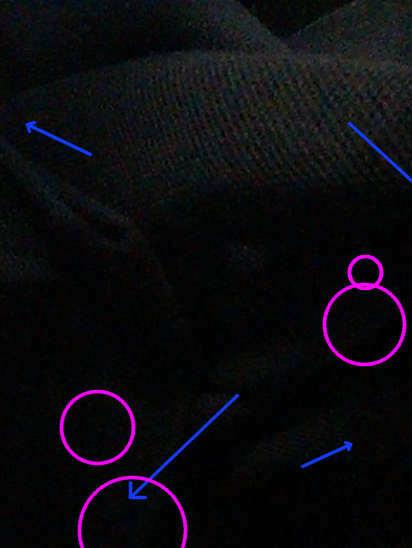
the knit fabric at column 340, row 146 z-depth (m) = 0.064
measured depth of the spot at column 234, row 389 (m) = 0.090
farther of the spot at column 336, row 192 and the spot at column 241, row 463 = spot at column 241, row 463
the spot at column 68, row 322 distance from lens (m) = 0.089
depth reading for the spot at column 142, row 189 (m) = 0.074
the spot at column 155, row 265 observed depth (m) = 0.076
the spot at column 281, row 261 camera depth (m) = 0.072
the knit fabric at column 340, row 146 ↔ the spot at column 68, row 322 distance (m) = 0.043
